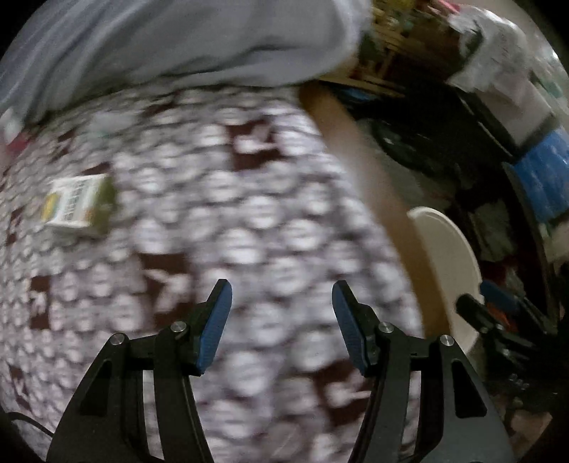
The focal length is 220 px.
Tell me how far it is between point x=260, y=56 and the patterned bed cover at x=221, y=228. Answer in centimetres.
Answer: ~19.3 cm
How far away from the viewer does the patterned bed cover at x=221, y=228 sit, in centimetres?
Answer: ~15.4 cm
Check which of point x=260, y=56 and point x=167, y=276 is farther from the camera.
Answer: point x=260, y=56
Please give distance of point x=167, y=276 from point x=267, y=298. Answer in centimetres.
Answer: ~7.2 cm
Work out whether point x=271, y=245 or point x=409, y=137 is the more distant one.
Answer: point x=409, y=137
